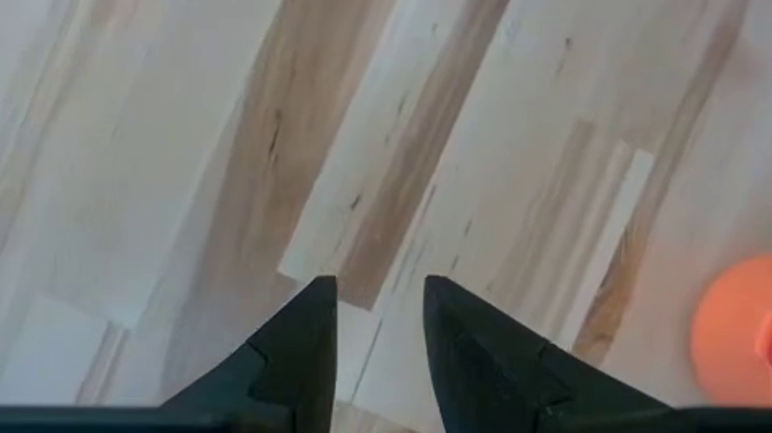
Along the direction of approach, how far does the orange cup lie ahead of the tips?
A: 21 cm
B: 5 cm
C: 13 cm
D: 8 cm
D
Is the orange cup left or right of the gripper, and by how much?
A: 15 cm to the right
B: 15 cm to the left
A
